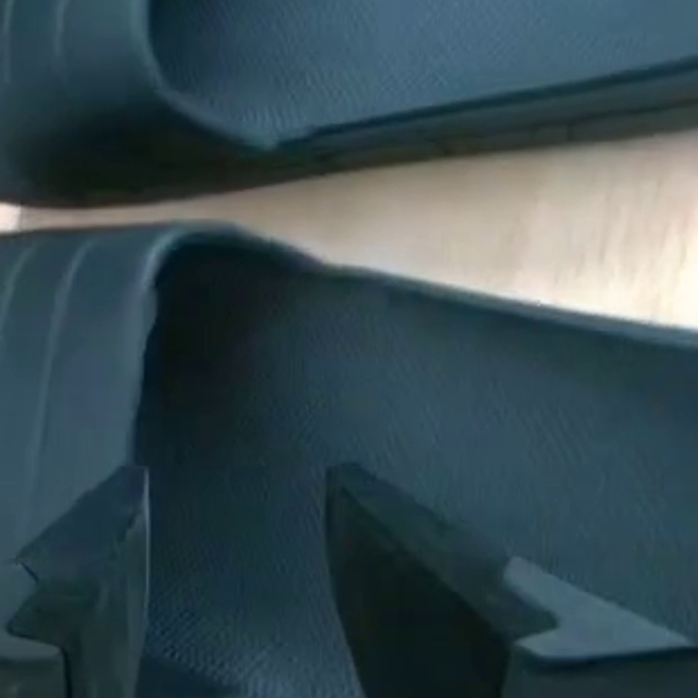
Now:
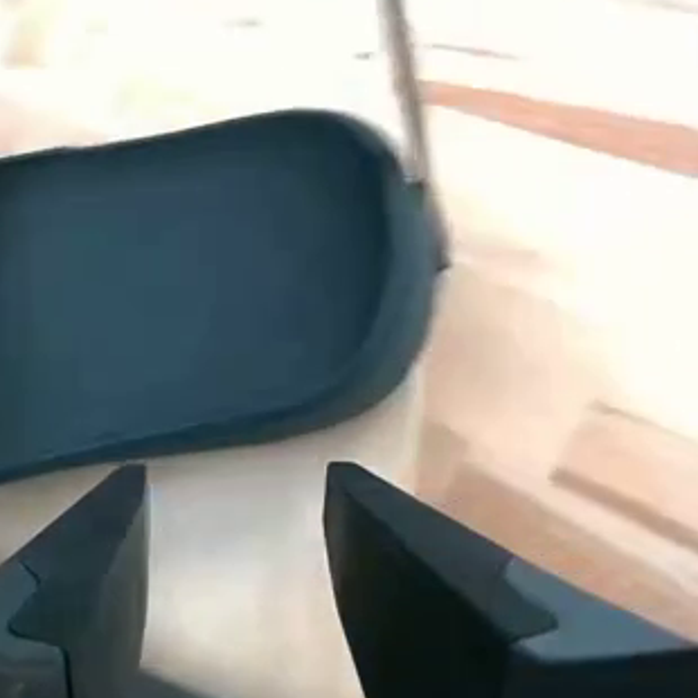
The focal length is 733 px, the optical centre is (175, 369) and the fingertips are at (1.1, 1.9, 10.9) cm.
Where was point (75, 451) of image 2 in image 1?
[444, 103]
